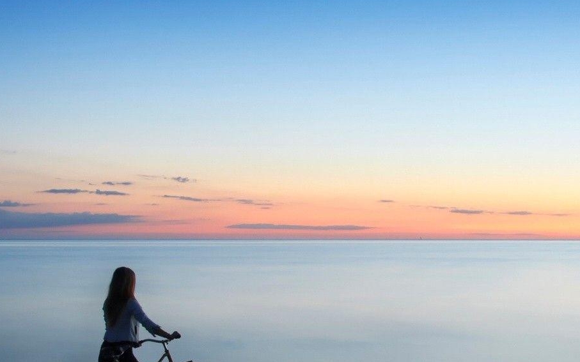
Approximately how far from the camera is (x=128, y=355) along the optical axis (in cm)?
974

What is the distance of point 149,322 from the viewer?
9523 millimetres

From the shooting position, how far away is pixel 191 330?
22.3 meters

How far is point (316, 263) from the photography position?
78.6m

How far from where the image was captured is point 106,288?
1614 inches

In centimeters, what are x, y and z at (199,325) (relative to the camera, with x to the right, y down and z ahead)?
(-267, 433, 2359)

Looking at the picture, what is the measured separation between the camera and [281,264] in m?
76.0

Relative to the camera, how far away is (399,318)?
1004 inches

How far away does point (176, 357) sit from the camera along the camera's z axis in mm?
17582

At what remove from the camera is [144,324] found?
9.54 meters
